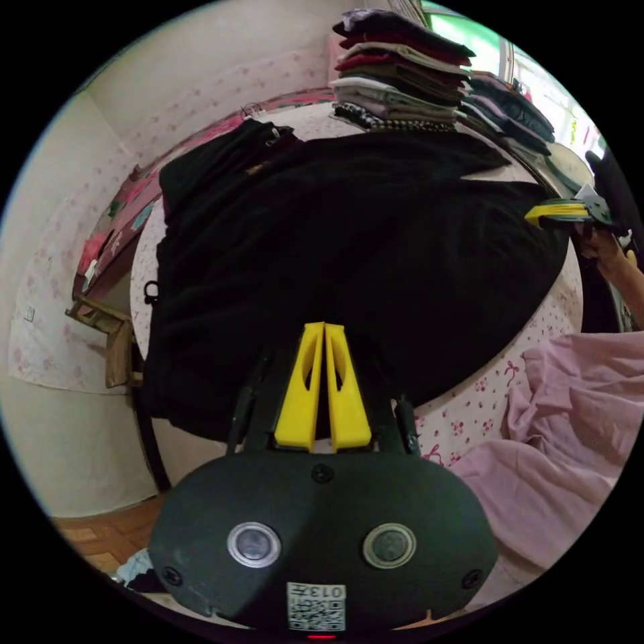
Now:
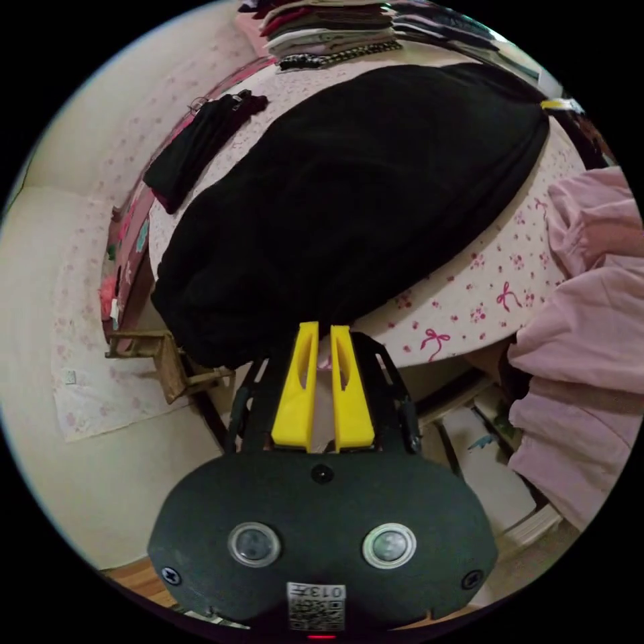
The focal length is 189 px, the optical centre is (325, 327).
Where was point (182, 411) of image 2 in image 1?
[117, 399]
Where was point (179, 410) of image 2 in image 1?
[114, 397]
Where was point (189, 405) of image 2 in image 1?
[125, 395]
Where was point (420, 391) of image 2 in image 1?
hidden
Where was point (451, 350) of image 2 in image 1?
hidden
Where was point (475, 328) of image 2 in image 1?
hidden
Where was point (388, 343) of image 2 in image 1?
hidden
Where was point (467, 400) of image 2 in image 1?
hidden
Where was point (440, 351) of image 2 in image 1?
hidden
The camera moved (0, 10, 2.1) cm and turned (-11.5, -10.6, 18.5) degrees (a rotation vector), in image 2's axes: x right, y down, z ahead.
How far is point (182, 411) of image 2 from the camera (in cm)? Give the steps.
Match in image 1: (117, 399)
Lens distortion: too large to triangulate
Depth by eye ≈ 128.0 cm
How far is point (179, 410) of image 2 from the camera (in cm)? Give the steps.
Match in image 1: (114, 397)
Lens distortion: too large to triangulate
Depth by eye ≈ 125.2 cm
